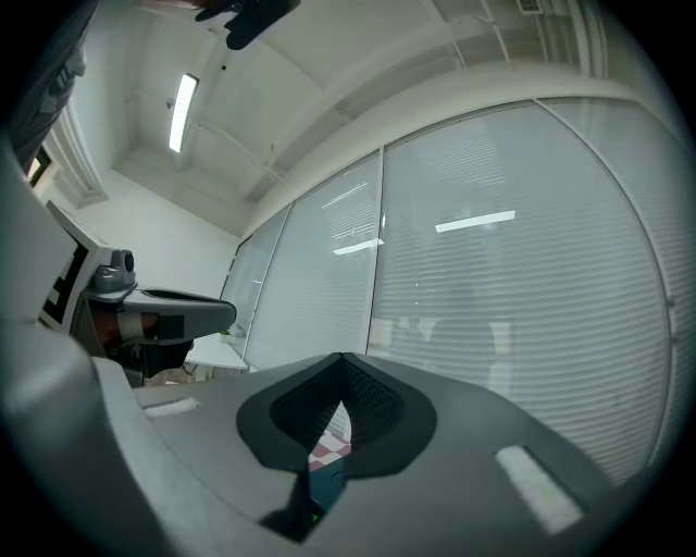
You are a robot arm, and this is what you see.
Now determine: the point at (263,358) or the point at (297,338), which is farther from the camera?
point at (263,358)
I'd like to know the distance between the point at (327,141) and the point at (297,338). Use metres. Number only.
2.28
Depth estimate for the point at (269,132), please. Use metres. Number only.
1.71
Please report the distance between the lens and the point at (239,272). Use metres. Number only.
2.01
What's the distance to the point at (417,307) from the camera position? Use metres. Number only.
0.49
Can you tell how far the point at (259,219) is from the camera? Use metres. Number only.
2.32
Measure the point at (263,358) to the point at (269,132), straight line. Use metres. Number only.
2.69
